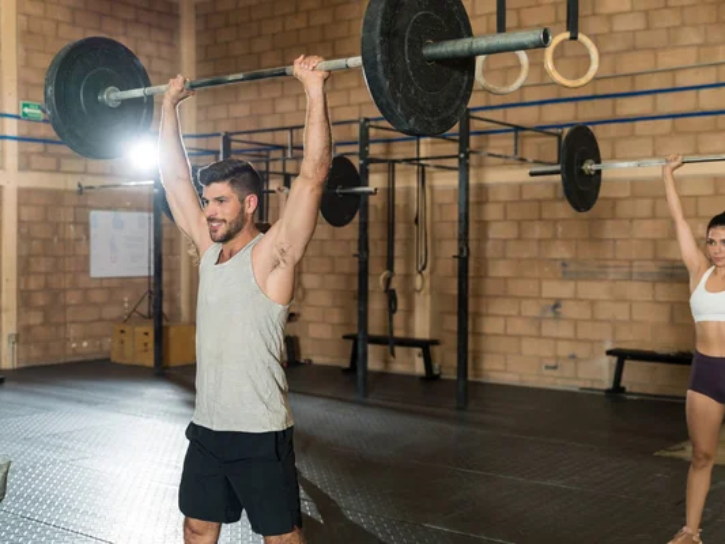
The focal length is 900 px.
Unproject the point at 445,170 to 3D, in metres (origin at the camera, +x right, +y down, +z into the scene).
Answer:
(0.66, -0.80, 7.07)

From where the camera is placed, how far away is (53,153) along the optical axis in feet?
25.2

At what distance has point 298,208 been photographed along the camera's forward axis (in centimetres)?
215

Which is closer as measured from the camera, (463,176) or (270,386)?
(270,386)

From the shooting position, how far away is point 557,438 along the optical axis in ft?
15.9

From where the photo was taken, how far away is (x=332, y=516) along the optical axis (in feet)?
11.5

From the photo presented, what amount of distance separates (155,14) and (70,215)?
7.02ft

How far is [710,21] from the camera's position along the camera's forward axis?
5.84m

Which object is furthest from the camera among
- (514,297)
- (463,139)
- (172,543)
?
(514,297)

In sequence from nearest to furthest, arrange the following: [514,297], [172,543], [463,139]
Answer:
[172,543], [463,139], [514,297]

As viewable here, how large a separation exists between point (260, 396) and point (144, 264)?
253 inches

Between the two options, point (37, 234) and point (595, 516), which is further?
point (37, 234)

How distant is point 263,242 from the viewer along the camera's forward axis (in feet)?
7.20

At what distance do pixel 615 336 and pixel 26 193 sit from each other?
16.0 ft

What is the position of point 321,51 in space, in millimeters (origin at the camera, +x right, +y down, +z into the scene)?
(-351, -1900, 7705)

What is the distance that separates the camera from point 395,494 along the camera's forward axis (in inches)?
149

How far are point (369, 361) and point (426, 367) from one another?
0.76 metres

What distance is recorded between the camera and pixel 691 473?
290cm

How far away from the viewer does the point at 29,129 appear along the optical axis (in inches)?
295

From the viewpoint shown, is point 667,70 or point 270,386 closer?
point 270,386

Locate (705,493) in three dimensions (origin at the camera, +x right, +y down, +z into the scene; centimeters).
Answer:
(111, 72, 290)

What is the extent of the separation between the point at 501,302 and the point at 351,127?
206 cm

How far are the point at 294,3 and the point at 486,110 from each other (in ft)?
7.20
